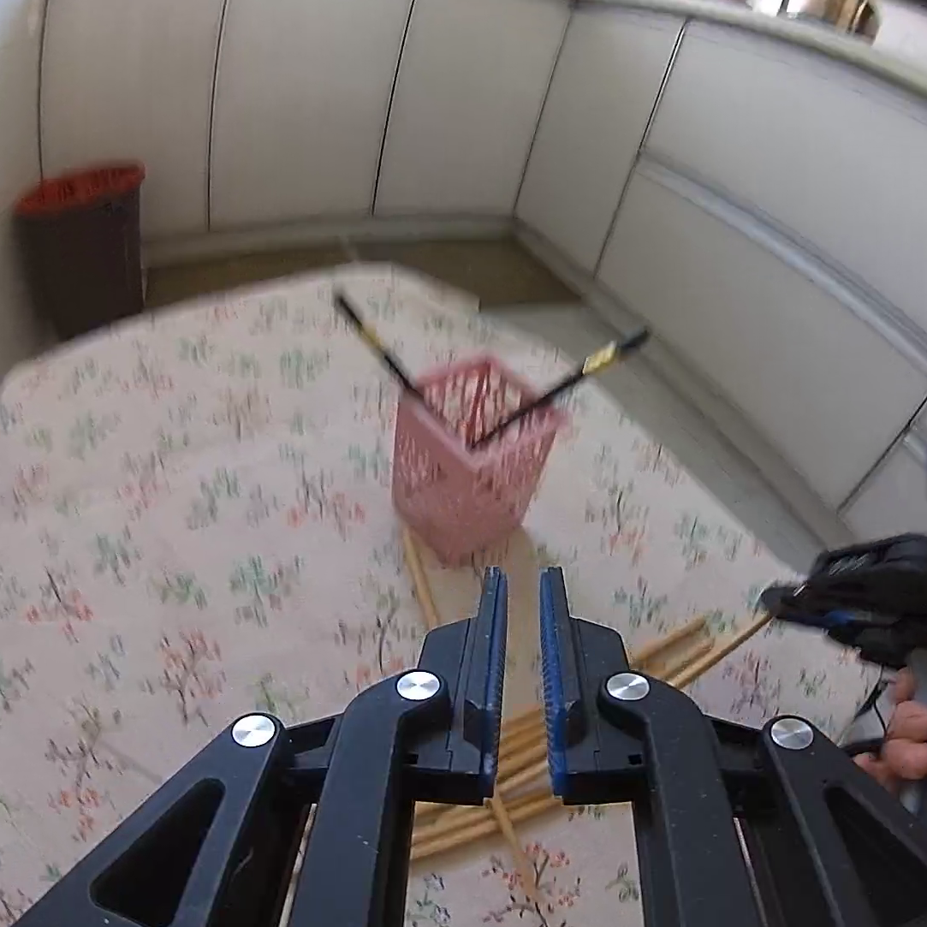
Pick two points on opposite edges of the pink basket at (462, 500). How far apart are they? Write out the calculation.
Real span ~ 12.2 cm
Edge pixels: (407, 523), (527, 383)
Span in pixels = sqrt((527 - 407)**2 + (523 - 383)**2) = 184 px
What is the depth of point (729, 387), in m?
0.93
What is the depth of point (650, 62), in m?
0.85
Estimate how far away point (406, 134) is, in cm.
105.4
